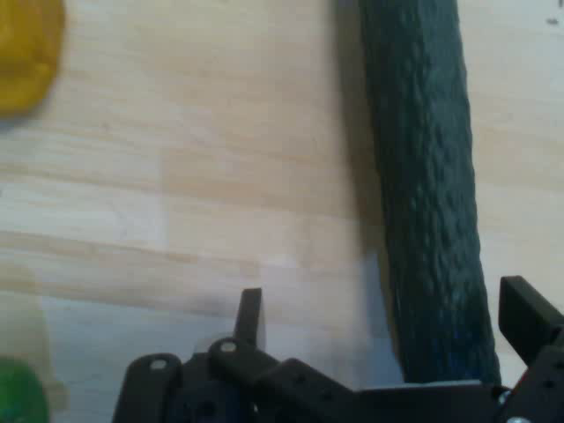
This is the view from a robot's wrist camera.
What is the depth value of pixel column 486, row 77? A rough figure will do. 10 inches.
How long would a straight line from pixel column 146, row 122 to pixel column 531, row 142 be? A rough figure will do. 7 inches.
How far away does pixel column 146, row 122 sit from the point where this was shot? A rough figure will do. 9 inches.
